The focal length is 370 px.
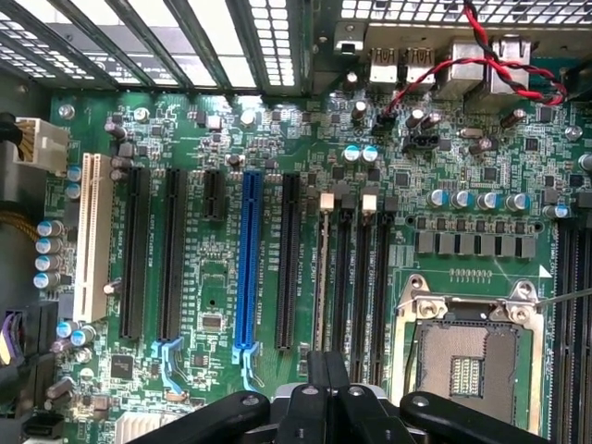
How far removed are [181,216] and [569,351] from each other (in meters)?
0.212

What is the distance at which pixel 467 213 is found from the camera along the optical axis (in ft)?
0.624

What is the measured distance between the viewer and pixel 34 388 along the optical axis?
0.182 metres

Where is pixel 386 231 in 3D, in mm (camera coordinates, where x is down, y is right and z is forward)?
(3, 47, 188)

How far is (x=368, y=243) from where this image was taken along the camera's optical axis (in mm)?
191

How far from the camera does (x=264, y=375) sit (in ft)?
0.632

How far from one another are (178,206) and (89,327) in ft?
0.270

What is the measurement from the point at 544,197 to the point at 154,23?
199 millimetres

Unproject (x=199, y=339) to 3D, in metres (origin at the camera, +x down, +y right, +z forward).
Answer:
(0.061, -0.051, 0.195)

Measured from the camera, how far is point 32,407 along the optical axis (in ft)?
0.607

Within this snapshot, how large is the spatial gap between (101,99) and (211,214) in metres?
0.091

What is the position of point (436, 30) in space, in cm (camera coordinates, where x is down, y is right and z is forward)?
(-8.6, 6.2, 15.8)

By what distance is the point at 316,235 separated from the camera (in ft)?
0.632

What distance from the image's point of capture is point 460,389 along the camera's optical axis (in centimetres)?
18.8

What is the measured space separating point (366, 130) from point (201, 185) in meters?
0.093

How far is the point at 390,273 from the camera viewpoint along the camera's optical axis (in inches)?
7.54

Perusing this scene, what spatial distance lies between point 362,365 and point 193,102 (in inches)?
6.56

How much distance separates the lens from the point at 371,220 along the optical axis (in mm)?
181
